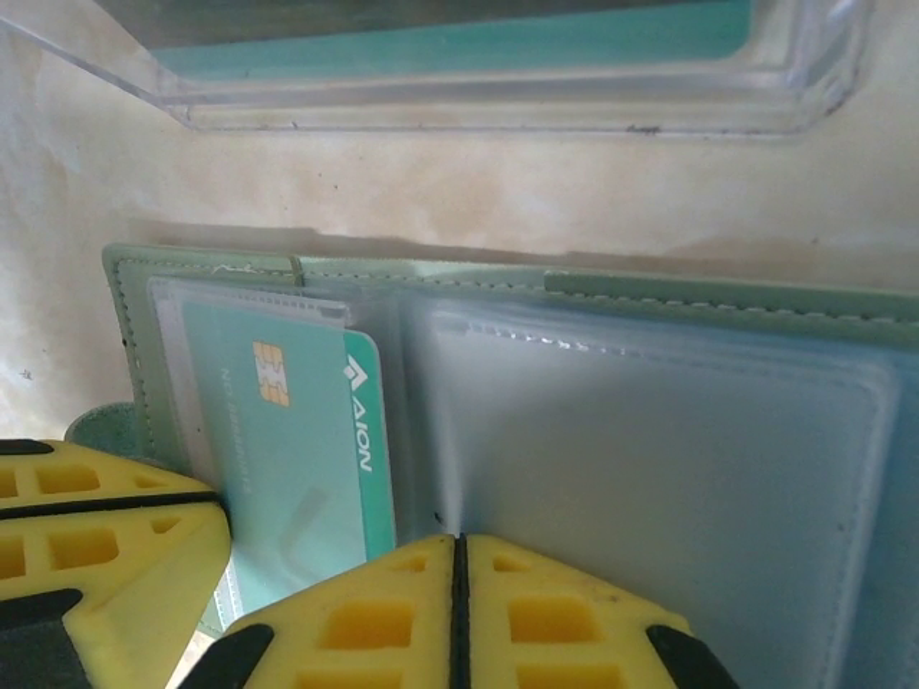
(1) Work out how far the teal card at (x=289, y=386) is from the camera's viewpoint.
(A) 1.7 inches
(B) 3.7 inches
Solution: B
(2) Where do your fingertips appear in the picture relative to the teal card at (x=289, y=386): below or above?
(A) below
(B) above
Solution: A
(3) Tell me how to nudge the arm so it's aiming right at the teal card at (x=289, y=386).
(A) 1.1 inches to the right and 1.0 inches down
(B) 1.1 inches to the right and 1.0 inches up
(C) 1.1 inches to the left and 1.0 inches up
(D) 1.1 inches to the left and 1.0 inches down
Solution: C
